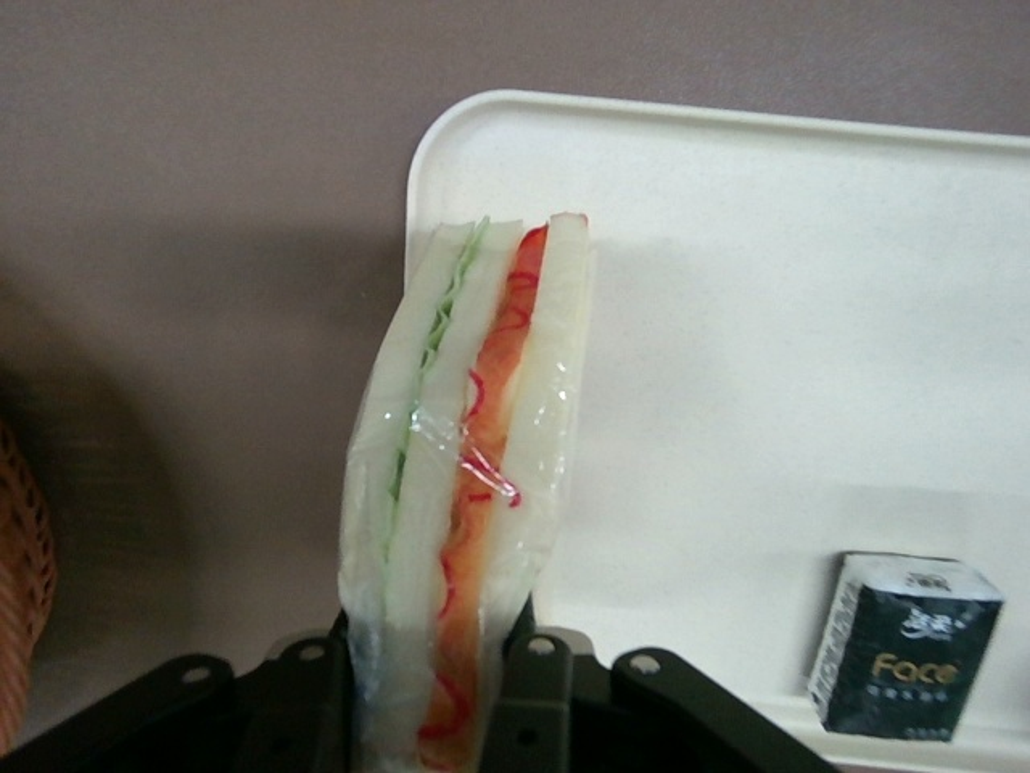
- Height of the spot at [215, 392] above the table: 0.0 inches
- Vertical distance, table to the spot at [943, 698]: 1.0 inches
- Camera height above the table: 9.3 inches
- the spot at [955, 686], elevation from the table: 1.0 inches
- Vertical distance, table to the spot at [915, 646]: 1.0 inches
